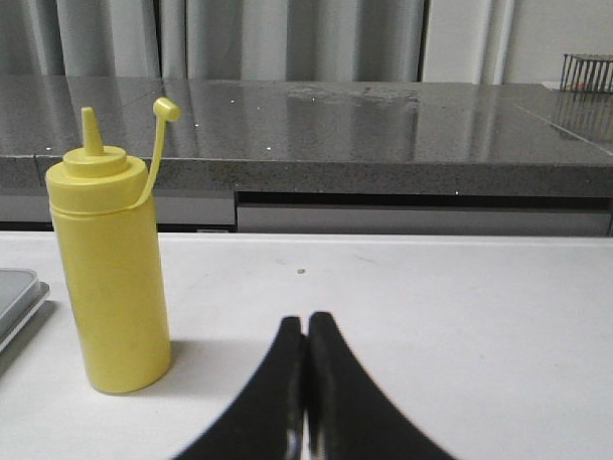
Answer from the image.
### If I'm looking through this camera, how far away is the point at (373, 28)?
~1109 millimeters

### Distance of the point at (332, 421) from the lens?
~74 millimeters

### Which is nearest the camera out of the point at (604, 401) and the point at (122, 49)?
the point at (604, 401)

